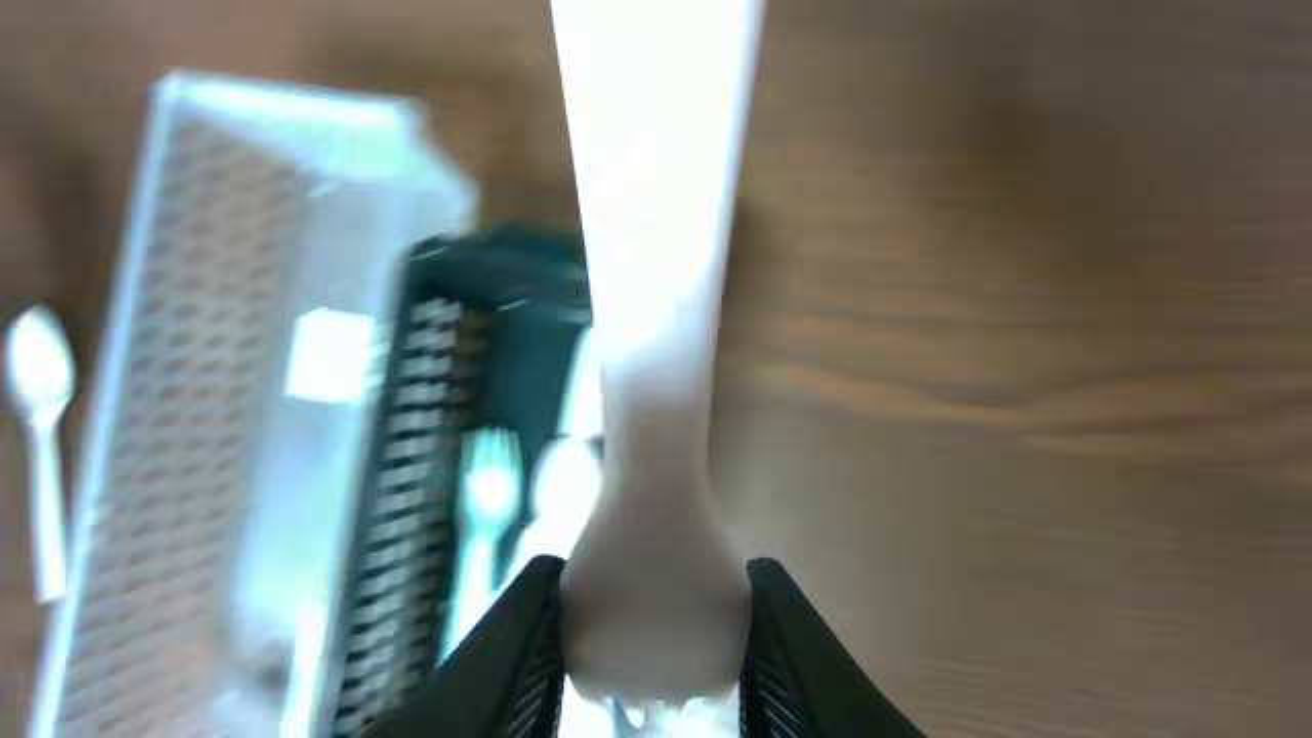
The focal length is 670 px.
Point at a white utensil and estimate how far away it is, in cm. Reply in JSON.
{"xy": [37, 367], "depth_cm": 38.1}
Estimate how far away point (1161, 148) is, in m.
0.309
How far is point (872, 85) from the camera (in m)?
0.329
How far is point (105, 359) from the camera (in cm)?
39.0
